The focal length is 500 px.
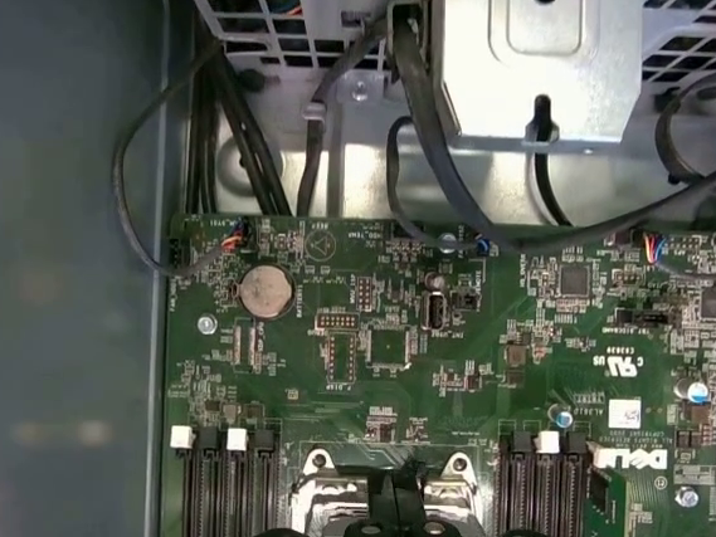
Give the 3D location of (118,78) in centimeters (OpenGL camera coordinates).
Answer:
(-7.6, 6.0, -16.0)

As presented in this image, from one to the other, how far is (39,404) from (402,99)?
0.566 feet

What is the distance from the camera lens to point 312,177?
0.214 meters

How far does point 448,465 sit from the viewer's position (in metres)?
0.191

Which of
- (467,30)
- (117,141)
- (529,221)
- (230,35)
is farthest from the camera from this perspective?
(529,221)

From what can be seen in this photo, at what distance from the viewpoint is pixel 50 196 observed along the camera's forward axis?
0.413ft

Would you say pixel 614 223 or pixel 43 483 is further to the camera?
pixel 614 223

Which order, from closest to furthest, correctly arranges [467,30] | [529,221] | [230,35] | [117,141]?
1. [467,30]
2. [117,141]
3. [230,35]
4. [529,221]

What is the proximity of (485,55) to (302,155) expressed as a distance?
113mm

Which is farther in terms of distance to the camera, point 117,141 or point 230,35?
point 230,35

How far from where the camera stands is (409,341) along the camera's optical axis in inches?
7.83

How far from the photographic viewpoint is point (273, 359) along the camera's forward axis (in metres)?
0.198

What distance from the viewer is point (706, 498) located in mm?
196

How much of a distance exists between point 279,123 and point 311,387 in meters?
0.114

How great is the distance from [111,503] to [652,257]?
20.8 centimetres

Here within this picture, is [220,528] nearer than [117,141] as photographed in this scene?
No

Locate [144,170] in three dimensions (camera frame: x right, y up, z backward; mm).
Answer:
(-77, 35, -181)

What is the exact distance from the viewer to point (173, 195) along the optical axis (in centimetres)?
20.4

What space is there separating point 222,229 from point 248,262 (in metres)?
0.017

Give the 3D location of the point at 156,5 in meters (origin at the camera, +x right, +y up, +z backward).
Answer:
(-0.074, 0.097, -0.187)

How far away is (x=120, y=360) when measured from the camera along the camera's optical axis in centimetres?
16.6

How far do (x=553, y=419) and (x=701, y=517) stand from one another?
0.241ft

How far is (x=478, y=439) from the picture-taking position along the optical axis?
0.646 feet
